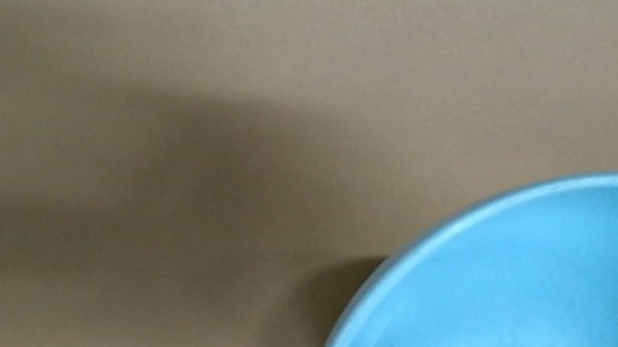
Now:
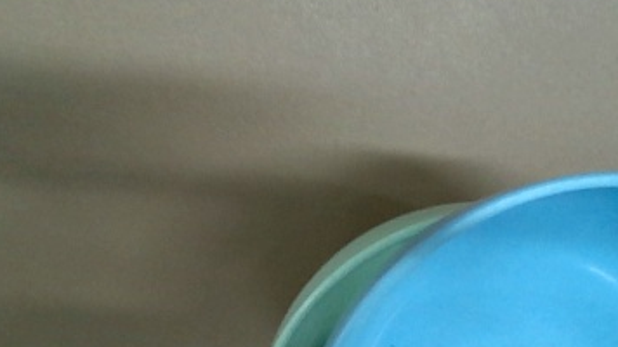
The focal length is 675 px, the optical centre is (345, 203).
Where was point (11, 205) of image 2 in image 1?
[150, 272]
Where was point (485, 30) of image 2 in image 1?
[440, 161]
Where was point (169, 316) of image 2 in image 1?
[242, 335]
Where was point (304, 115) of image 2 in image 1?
[331, 213]
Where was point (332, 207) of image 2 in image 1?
[345, 266]
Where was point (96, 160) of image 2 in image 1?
[204, 244]
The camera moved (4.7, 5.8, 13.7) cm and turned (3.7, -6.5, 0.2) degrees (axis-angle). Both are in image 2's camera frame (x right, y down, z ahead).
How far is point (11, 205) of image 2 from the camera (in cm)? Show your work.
Match in image 1: (150, 272)
Lens distortion: small
Without the rotation = (150, 272) rotated by (-3.7, 6.5, -0.2) degrees = (230, 315)
Disparity in x = 230 − 11 = 219 px
Pixels from centre = 230 − 345 = -115 px
Depth = (focal length × move right − pixels from centre × move ahead) / disparity = (675 × 4.7 − (-115) × 13.7) / 219 = (3172.5 − (-1575.5)) / 219 = 4748 / 219 = 21.7 cm
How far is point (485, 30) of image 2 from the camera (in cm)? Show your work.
Match in image 1: (440, 161)
Lens distortion: small
Without the rotation = (440, 161) rotated by (-3.7, 6.5, -0.2) degrees = (519, 204)
Disparity in y = 204 − 30 = 174 px
Pixels from centre = 204 − 203 = 1 px
Depth = (focal length × move down − pixels from centre × move ahead) / disparity = (675 × 5.8 − 1 × 13.7) / 174 = (3915 − 13.7) / 174 = 3901.3 / 174 = 22.4 cm
